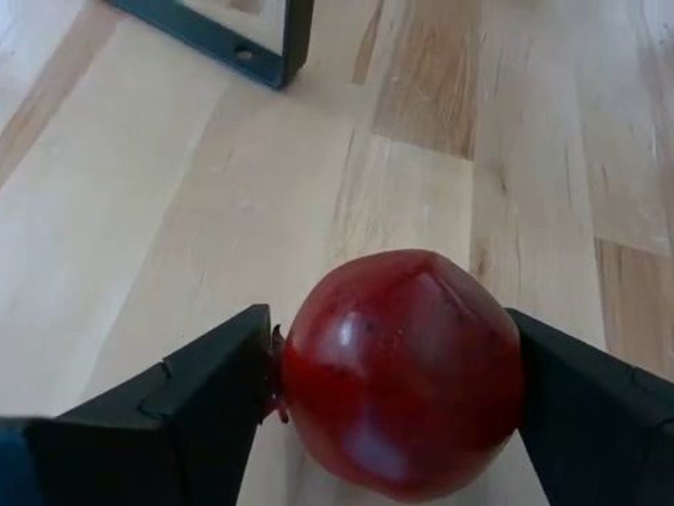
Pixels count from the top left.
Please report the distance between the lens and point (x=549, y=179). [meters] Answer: 0.164
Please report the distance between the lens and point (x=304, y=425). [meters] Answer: 0.082
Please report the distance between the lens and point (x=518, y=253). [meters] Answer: 0.145
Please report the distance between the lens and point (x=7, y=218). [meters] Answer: 0.123
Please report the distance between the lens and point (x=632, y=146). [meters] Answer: 0.181
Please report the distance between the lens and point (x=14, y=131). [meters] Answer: 0.137
